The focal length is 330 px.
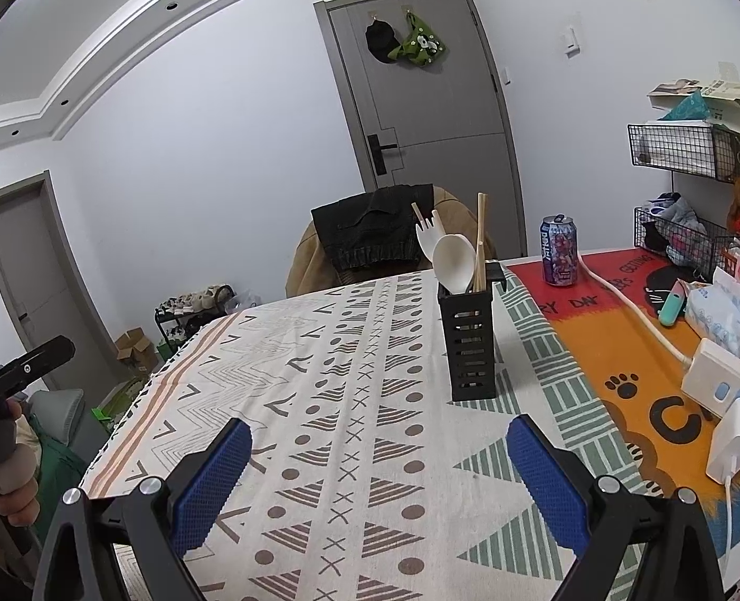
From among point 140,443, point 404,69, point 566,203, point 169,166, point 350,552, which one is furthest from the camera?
point 169,166

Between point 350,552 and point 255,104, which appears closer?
point 350,552

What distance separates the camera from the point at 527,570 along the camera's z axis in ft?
0.469

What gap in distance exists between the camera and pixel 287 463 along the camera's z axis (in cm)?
29.4

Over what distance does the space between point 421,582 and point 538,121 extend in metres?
1.621

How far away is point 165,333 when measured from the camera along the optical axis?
2.035 meters

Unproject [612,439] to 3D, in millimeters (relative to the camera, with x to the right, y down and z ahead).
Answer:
(210, 116, 203)

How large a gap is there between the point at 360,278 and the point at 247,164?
1.397m

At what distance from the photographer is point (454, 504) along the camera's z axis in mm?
211

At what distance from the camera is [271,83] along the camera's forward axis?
1498 mm

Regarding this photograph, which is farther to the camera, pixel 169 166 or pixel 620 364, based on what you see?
pixel 169 166

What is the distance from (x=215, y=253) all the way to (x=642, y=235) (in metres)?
2.175

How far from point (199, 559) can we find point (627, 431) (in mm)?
422

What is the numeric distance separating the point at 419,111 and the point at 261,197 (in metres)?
1.033

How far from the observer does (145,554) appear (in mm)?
38

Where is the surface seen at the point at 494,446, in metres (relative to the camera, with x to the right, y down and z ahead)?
(0.112, 0.129, 0.254)

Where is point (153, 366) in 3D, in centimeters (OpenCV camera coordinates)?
(-187.2, 52.9, 230.7)

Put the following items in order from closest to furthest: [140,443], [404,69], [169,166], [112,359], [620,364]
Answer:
[620,364]
[140,443]
[404,69]
[169,166]
[112,359]

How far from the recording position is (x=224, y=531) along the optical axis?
8.78 inches

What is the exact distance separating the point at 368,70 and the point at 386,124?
34.2 centimetres

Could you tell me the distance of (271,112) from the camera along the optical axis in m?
1.581

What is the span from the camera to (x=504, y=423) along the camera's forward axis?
0.274 m

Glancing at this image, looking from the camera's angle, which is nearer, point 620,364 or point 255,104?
point 620,364
